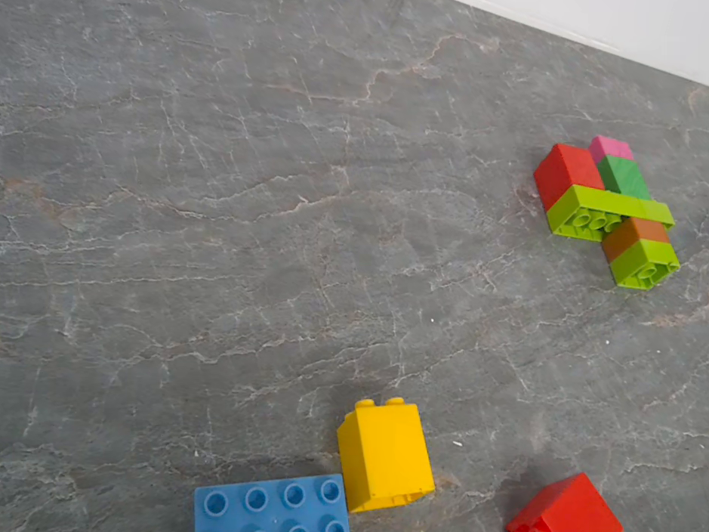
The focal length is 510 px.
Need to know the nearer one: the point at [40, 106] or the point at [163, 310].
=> point at [163, 310]
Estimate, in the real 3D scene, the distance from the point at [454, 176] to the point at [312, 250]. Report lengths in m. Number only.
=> 0.139
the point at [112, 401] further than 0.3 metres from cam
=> No.
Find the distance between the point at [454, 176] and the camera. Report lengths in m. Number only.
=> 0.386
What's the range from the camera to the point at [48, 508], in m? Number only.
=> 0.197
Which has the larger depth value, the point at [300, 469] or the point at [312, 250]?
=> point at [312, 250]
